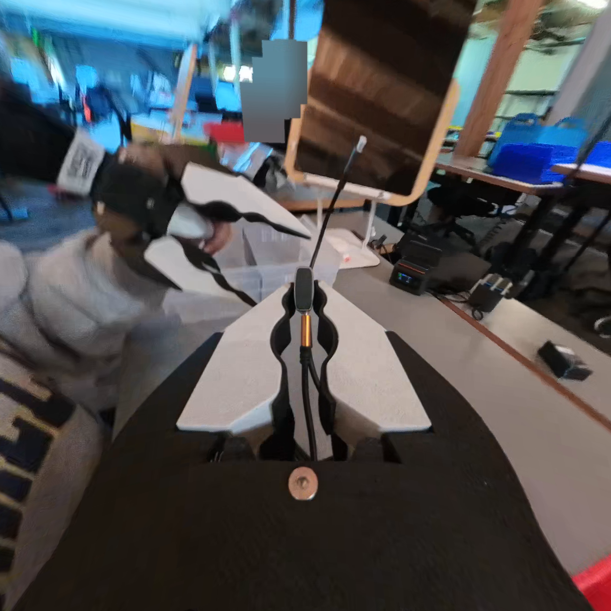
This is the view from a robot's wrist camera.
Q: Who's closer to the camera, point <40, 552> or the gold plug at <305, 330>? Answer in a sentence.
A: Of point <40, 552> and the gold plug at <305, 330>, the lower depth value goes to the gold plug at <305, 330>.
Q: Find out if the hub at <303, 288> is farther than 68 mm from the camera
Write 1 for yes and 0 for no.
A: 1
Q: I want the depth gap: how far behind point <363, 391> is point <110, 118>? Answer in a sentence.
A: The depth of point <110, 118> exceeds that of point <363, 391> by 3883 mm.
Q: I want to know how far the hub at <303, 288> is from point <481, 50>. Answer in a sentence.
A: Measured point to point, the hub at <303, 288> and point <481, 50> are 5644 mm apart.
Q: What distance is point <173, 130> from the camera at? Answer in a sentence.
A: From where the picture was taken, point <173, 130> is about 839 mm away.
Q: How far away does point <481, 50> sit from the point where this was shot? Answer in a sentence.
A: The z-distance from the camera to point <481, 50> is 3650 mm.
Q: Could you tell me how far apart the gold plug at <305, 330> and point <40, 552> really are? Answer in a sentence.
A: The distance separating the gold plug at <305, 330> and point <40, 552> is roughly 272 mm.
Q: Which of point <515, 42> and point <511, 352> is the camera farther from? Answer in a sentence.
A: Between point <515, 42> and point <511, 352>, the object deeper in the scene is point <515, 42>.
